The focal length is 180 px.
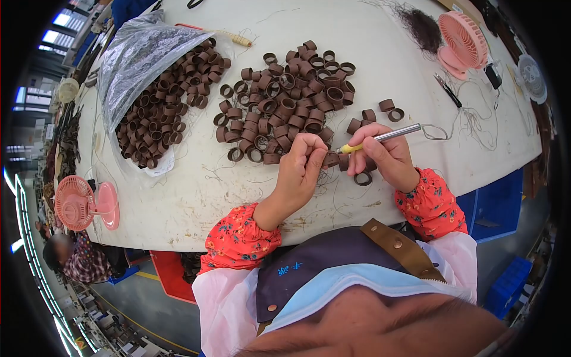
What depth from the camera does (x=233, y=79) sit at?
0.354 metres

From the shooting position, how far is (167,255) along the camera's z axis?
0.957 m

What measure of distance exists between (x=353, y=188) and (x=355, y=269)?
0.846 feet

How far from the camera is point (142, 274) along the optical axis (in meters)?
1.237

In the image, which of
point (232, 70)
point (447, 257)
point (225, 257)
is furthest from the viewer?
point (232, 70)

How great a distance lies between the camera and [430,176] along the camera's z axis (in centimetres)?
23.4

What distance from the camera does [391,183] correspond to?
0.220 metres

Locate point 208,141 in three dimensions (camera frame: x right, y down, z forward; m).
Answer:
(-0.164, -0.088, 0.382)

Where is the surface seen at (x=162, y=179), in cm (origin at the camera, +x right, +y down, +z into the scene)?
(-31.2, -0.4, 40.4)

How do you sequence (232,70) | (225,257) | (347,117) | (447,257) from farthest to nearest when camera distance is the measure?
(232,70) → (347,117) → (225,257) → (447,257)

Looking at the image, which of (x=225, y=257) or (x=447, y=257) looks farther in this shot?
(x=225, y=257)

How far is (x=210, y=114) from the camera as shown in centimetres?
37.7

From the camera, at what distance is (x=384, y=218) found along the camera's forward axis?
32.0 cm

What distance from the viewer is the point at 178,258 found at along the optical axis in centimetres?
103.1

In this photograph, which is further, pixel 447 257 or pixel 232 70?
pixel 232 70

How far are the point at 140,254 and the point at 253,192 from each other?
166.4 centimetres

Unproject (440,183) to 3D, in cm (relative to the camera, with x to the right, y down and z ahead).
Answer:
(26.6, 0.4, 22.0)

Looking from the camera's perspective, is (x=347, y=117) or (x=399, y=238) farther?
(x=347, y=117)

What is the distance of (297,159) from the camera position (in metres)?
0.241

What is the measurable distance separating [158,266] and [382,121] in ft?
4.290

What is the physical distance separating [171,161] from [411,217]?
529mm

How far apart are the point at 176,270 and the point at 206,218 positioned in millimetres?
952

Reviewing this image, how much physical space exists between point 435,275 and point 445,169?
261 millimetres
